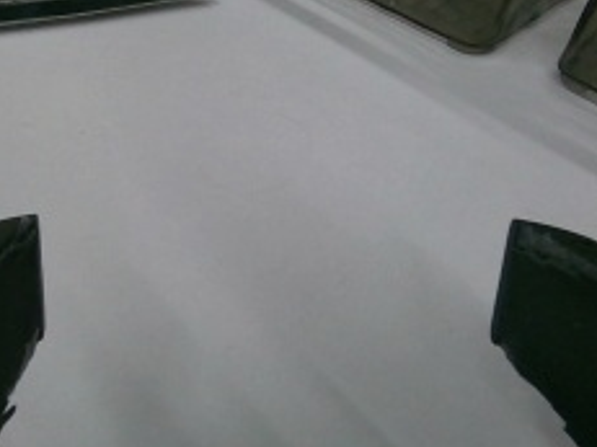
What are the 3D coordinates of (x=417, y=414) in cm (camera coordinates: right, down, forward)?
(2.6, 4.3, 13.5)

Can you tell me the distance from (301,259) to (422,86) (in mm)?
89

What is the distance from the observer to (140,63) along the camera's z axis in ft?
0.70

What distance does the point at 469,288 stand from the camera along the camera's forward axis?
6.18 inches

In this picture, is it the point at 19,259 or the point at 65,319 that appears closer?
the point at 19,259

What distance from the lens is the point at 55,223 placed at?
16.1cm

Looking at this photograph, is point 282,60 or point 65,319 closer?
point 65,319

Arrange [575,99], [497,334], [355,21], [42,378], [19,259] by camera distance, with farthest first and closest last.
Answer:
[355,21]
[575,99]
[42,378]
[497,334]
[19,259]

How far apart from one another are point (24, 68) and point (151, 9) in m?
0.06

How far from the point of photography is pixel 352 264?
0.16m

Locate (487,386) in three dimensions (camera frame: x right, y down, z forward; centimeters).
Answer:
(4.3, 3.8, 14.0)

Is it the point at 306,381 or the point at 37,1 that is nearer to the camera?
the point at 306,381

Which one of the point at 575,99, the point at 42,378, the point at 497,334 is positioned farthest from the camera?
the point at 575,99

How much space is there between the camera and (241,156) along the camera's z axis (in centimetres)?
18.3

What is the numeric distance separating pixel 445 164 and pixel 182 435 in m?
0.12

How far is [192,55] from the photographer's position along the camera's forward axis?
0.22 meters

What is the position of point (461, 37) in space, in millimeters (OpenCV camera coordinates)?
(60, -71, 221)

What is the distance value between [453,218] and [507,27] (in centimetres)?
9.2

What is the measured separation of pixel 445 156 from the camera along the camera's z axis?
188 mm

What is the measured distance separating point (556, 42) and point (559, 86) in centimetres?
2.8

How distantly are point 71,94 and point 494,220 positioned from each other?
5.94 inches

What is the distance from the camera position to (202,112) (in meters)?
0.20

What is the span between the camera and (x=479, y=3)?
210mm
